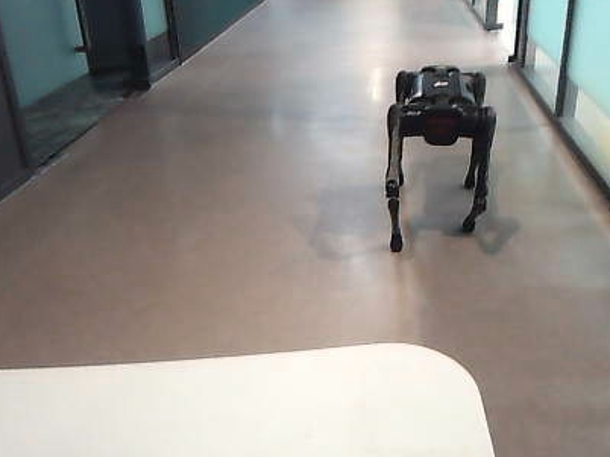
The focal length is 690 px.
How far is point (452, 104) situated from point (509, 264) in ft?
1.725

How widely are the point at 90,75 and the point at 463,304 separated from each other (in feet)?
8.440

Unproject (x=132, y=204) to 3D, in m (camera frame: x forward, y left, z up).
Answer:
(2.657, 0.647, 0.090)

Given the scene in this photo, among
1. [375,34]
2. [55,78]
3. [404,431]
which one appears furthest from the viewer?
[375,34]

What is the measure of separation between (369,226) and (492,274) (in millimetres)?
504

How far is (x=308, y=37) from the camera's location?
5438 millimetres

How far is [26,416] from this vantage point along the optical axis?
1.246ft

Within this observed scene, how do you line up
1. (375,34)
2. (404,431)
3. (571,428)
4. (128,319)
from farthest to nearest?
1. (375,34)
2. (128,319)
3. (571,428)
4. (404,431)

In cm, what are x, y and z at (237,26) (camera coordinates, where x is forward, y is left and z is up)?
(601.4, 57.1, 172.3)

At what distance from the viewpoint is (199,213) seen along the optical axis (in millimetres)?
2540

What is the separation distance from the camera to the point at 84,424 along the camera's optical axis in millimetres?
372

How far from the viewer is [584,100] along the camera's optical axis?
299.5 centimetres

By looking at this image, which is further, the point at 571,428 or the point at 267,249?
the point at 267,249

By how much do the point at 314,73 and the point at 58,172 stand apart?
2.042 meters

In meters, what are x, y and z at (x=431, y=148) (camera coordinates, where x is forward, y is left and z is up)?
(3.104, -0.574, 0.365)

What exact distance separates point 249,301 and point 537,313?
2.607 feet

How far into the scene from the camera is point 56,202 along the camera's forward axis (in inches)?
105.67

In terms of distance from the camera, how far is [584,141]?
2929 millimetres

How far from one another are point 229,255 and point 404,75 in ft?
3.064

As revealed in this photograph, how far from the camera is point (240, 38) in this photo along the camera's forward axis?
5.630 metres

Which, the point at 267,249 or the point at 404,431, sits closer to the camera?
the point at 404,431

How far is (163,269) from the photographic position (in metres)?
2.157
